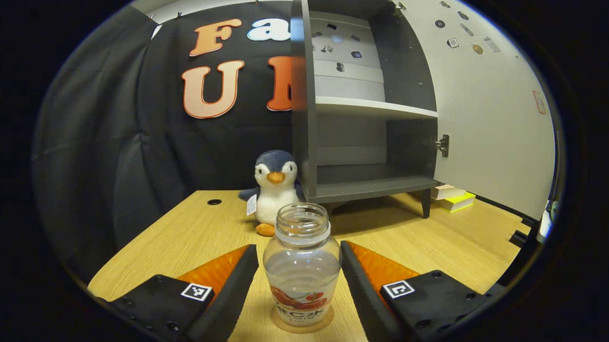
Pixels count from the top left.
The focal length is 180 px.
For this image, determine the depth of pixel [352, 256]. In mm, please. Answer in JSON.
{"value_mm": 119}
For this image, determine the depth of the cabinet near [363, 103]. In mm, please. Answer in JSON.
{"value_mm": 314}
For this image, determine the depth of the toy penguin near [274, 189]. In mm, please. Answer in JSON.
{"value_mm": 411}
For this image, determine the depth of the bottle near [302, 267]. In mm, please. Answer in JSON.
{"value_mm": 111}
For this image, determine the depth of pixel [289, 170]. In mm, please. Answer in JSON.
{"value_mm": 399}
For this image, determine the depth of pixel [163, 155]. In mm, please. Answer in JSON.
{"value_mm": 690}
